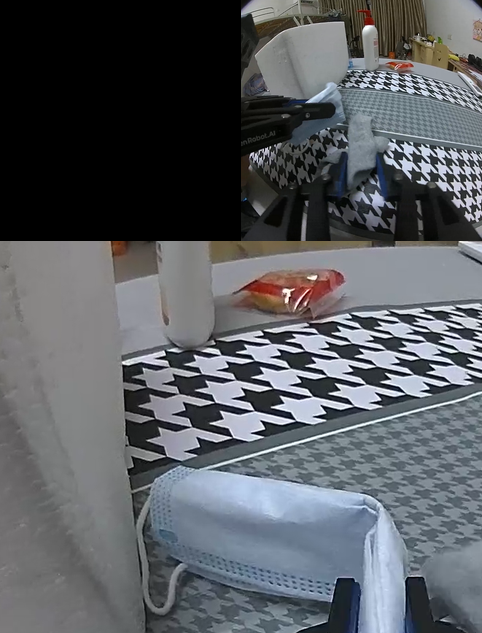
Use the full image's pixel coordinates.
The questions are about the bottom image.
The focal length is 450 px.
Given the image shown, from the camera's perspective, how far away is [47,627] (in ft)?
0.396

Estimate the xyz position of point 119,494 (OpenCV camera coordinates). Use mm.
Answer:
(-47, 20, 167)

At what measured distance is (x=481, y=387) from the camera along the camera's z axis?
0.836 feet

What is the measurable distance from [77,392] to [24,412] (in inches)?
1.67

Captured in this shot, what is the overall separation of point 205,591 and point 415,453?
12.5cm

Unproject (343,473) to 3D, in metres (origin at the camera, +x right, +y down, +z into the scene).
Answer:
(0.048, 0.017, 0.207)

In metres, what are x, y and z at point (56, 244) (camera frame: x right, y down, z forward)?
(-0.051, -0.049, 0.103)

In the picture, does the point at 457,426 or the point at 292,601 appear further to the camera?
the point at 457,426

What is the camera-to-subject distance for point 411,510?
186 millimetres

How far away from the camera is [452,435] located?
222 mm

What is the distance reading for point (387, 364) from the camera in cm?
27.9

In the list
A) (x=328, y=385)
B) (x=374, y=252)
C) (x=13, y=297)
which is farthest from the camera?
(x=374, y=252)

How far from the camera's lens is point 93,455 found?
132mm

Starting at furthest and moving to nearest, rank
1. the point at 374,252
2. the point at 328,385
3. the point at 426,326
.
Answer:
the point at 374,252
the point at 426,326
the point at 328,385

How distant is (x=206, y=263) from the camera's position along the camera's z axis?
0.277 meters

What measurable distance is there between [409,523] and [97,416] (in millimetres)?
133

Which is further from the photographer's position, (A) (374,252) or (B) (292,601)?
(A) (374,252)

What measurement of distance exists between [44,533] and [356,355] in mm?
239

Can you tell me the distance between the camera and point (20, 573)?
10.3cm

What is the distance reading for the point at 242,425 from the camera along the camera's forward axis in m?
0.240

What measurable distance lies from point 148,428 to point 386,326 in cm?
19.3

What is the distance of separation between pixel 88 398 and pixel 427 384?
204 mm

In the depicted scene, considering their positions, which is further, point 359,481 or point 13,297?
point 359,481
